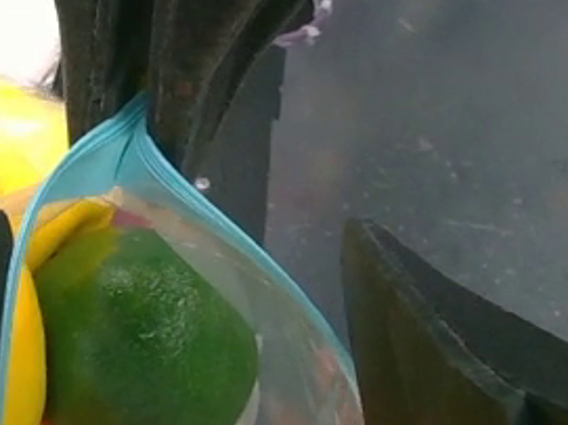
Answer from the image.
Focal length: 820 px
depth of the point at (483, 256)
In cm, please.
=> about 61.2 cm
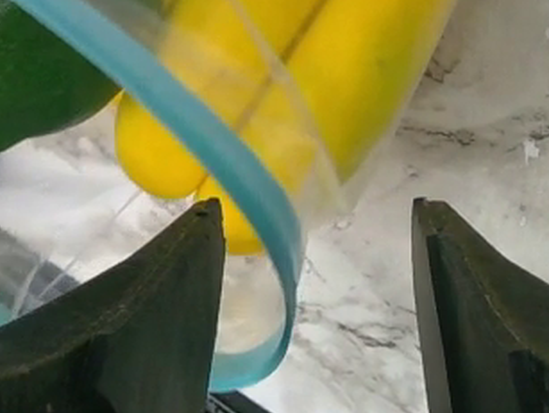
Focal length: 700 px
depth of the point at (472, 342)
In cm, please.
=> about 8.6 cm
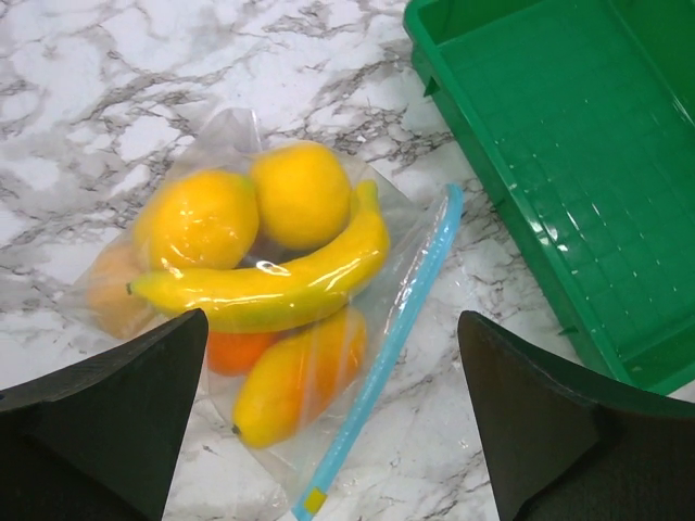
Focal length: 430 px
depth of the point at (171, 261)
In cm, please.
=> about 24.1 cm
